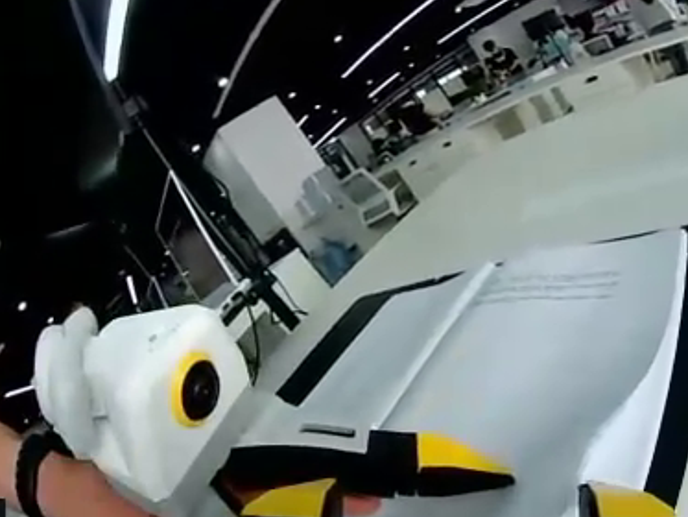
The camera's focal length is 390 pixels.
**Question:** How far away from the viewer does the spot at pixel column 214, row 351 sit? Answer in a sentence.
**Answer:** It's about 14 cm away.

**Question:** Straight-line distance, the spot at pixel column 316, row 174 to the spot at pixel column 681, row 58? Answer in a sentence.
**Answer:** It comes to 404 cm.

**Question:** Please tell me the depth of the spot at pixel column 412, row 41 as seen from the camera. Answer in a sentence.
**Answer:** I'd estimate 535 cm.

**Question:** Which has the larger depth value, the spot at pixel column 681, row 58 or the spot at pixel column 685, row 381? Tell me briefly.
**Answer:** The spot at pixel column 681, row 58.

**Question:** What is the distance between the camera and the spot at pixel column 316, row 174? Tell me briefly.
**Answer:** Looks like 406 cm.

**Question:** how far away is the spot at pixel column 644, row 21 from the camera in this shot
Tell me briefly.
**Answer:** Looks like 267 cm.

